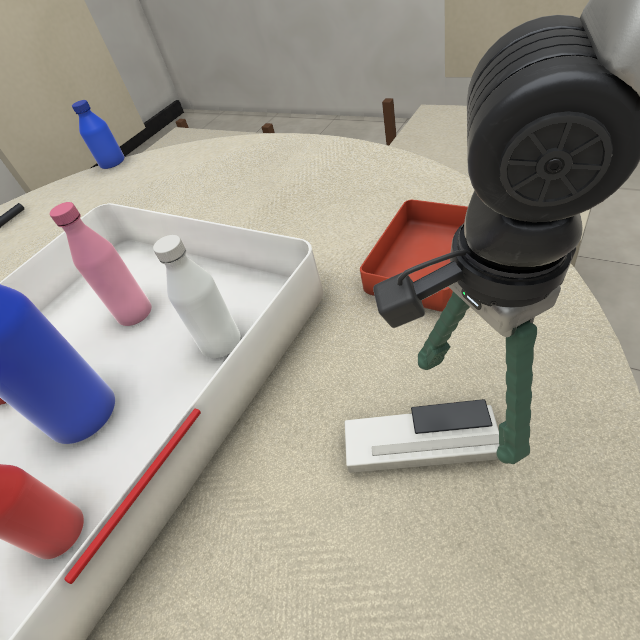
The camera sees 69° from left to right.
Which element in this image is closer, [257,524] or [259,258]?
[257,524]

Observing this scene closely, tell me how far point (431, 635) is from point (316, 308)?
1.360 ft

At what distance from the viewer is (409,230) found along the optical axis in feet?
2.472

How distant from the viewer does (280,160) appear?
1007mm

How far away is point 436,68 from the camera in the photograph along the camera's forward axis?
2371 millimetres

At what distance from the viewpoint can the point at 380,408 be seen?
1.792 feet

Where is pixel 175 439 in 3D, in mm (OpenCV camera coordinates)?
(-144, 119, 465)

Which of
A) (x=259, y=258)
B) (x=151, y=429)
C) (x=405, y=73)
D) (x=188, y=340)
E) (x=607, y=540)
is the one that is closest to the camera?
(x=607, y=540)

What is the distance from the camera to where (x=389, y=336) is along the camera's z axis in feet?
2.024

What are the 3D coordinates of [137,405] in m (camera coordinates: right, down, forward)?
(-0.241, 0.113, 0.617)

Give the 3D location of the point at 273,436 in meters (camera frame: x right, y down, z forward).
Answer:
(-0.055, 0.137, 0.549)

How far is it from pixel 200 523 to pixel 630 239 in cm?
178.3

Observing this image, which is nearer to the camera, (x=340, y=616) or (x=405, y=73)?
(x=340, y=616)

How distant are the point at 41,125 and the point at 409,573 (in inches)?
68.60

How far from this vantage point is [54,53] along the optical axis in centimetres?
153.0

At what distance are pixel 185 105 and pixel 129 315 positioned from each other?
318.4 centimetres

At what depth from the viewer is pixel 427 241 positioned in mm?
726

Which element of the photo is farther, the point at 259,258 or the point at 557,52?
the point at 259,258

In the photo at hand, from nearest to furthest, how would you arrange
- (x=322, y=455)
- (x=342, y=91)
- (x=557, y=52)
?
(x=557, y=52), (x=322, y=455), (x=342, y=91)

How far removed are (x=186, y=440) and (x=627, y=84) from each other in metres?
0.462

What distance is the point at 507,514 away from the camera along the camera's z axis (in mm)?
442

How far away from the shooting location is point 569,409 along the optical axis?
500 mm

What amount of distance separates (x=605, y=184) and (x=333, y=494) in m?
0.387
